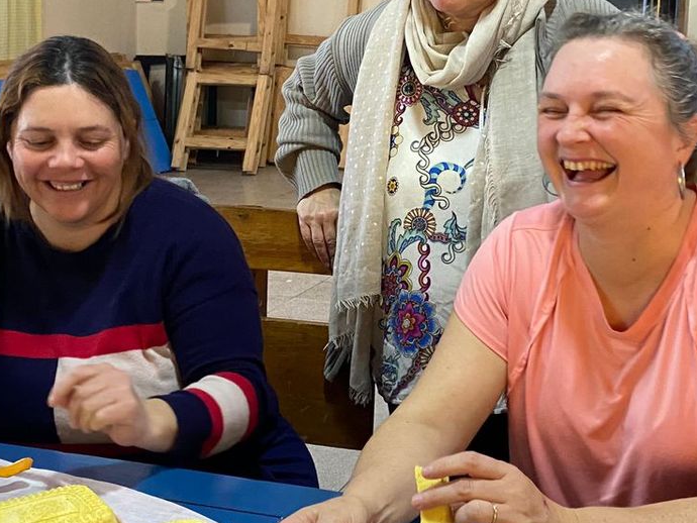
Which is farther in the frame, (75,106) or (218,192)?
(218,192)

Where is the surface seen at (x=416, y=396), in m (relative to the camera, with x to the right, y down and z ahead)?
(0.10, 0.20, 1.62)

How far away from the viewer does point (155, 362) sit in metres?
1.87

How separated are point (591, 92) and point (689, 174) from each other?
0.92 ft

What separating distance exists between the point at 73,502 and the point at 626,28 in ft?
3.33

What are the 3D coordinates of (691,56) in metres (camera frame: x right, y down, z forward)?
(0.50, -0.30, 1.52)

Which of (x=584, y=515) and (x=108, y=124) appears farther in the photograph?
(x=108, y=124)

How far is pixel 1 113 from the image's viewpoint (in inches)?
73.4

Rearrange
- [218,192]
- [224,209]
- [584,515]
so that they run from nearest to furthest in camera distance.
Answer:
[584,515], [224,209], [218,192]

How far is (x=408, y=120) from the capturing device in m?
2.13

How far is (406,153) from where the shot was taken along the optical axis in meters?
2.12

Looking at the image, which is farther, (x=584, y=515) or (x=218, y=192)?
(x=218, y=192)

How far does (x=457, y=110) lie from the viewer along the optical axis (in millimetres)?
2085

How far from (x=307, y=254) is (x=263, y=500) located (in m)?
0.99

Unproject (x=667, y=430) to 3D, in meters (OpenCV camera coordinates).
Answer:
(0.45, 0.24, 1.49)

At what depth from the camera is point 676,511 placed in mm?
1322

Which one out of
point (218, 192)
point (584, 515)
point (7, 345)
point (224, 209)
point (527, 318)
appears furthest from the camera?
point (218, 192)

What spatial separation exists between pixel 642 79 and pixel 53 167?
0.96 meters

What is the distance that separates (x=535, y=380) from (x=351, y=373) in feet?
2.27

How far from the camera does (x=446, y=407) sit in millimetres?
1599

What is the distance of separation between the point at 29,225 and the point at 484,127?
0.84m

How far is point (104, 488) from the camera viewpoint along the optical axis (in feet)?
5.30

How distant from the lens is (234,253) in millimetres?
1927
